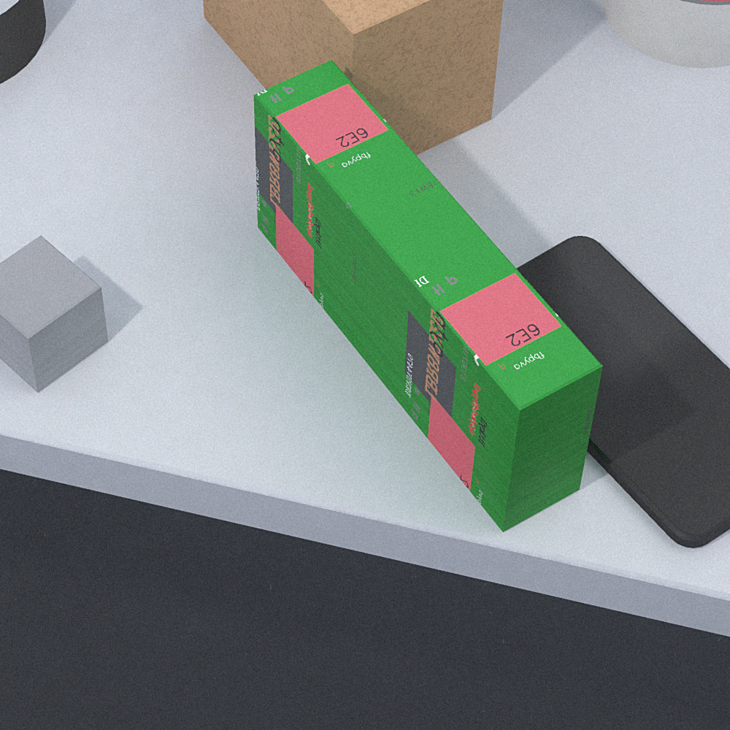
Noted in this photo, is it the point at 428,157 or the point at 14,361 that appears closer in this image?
the point at 14,361

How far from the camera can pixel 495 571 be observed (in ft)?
2.73

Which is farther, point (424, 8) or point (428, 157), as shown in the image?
point (428, 157)

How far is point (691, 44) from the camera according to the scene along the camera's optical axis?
3.159 ft

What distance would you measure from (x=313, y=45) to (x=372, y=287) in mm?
127

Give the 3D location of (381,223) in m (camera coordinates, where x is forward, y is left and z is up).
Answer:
(0.803, -0.006, 0.054)

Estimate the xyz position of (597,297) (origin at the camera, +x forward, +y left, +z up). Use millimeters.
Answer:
(881, -98, 28)

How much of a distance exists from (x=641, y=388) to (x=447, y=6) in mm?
178

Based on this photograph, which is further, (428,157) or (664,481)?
(428,157)

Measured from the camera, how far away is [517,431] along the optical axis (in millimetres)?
764

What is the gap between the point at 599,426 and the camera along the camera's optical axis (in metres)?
0.84

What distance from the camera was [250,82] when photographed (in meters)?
0.96

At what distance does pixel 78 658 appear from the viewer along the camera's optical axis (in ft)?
5.00

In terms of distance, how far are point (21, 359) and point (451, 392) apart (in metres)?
0.18

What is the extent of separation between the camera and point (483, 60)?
0.92 m

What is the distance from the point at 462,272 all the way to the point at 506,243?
0.12 meters

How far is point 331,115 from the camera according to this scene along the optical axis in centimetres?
83.6
